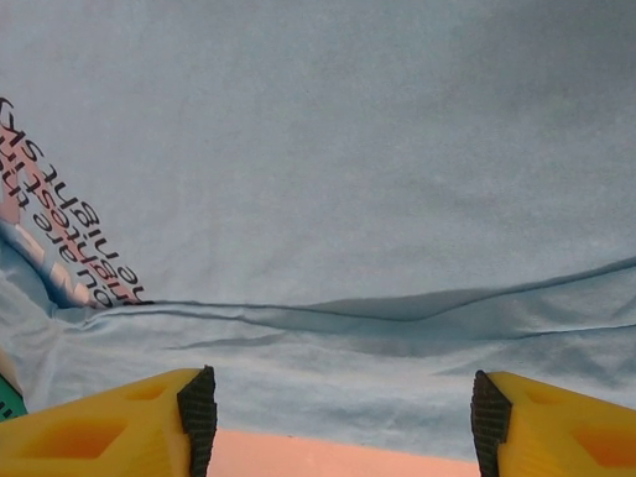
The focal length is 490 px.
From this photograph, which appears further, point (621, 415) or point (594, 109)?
point (594, 109)

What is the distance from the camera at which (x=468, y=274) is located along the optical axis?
0.155 meters

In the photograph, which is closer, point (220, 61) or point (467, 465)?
point (220, 61)

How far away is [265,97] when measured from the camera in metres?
0.153

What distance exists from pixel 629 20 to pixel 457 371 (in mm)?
129

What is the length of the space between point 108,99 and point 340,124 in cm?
10.2

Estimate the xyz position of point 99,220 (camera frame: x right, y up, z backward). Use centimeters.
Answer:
(-10.8, 0.9, -24.5)

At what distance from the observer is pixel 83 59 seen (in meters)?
0.185

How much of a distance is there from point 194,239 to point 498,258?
0.129 m

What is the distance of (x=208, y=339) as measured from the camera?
25.2 cm

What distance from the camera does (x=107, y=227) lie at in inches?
9.65

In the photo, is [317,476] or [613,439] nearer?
[613,439]

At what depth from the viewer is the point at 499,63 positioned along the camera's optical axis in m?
0.114

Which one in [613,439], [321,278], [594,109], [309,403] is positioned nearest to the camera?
[613,439]

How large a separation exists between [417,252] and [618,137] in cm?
6.8

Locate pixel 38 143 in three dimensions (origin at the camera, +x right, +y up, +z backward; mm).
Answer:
(-132, 45, -233)

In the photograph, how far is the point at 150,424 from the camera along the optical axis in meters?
0.070

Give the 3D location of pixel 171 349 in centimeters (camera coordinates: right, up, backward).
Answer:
(-8.3, -6.3, -28.2)

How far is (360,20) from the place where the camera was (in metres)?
0.125

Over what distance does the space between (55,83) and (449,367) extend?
19.5 cm

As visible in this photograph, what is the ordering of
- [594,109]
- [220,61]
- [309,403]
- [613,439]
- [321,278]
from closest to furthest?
[613,439], [594,109], [220,61], [321,278], [309,403]

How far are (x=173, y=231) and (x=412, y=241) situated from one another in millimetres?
113

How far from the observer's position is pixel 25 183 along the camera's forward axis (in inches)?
10.22
